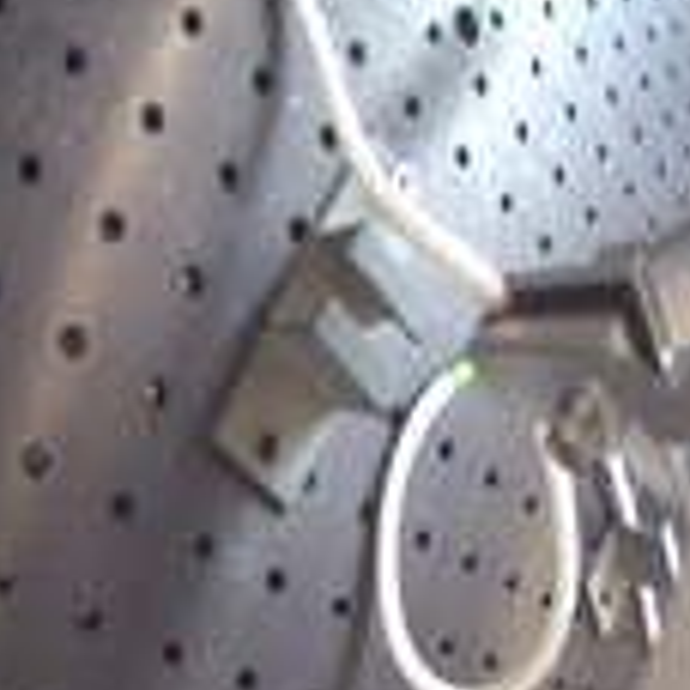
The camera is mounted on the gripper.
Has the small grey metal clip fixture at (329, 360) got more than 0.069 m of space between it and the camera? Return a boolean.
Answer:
true
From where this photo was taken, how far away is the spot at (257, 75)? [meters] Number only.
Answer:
0.180
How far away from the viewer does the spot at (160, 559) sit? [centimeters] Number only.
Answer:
16.3
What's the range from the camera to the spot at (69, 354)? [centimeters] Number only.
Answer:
15.6
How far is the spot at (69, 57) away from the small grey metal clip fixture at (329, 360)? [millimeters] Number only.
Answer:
94
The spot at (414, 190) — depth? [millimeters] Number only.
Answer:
199
